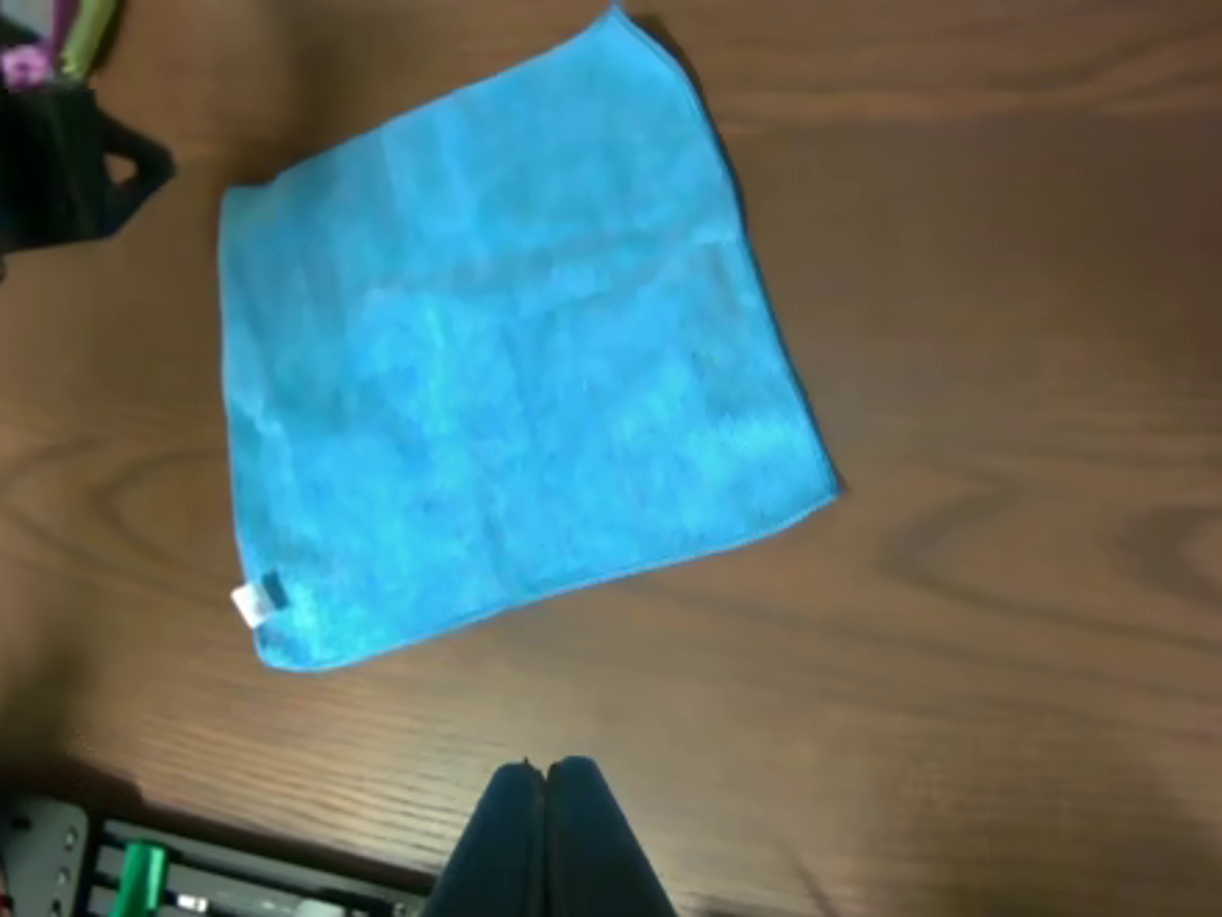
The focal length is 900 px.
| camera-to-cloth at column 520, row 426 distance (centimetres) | 45.9 |
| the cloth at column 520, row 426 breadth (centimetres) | 30.0 |
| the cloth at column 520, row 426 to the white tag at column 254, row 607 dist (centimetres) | 17.1 |
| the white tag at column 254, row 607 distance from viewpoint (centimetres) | 47.8 |
